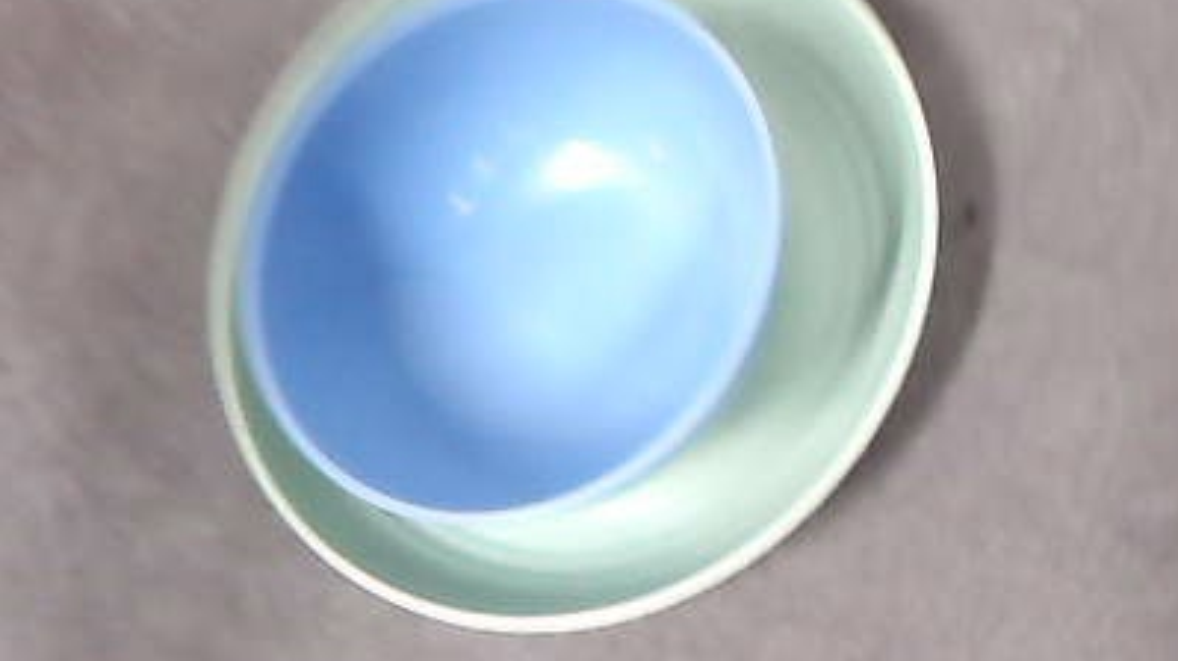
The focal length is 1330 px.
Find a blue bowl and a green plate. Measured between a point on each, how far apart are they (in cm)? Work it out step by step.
Blue bowl: at (515, 231), depth ≈ 37.4 cm
Green plate: at (609, 562), depth ≈ 34.4 cm
Difference in the image plane ≈ 9.5 cm
Depth difference = 37.4 - 34.4 = 3.0 cm
Distance = sqrt(difference in the image plane^2 + depth difference^2) = sqrt(9.5^2 + 3.0^2) = 10.0 cm
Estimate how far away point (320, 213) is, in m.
0.344
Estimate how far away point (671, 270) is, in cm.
35.9
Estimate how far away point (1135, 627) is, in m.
0.311
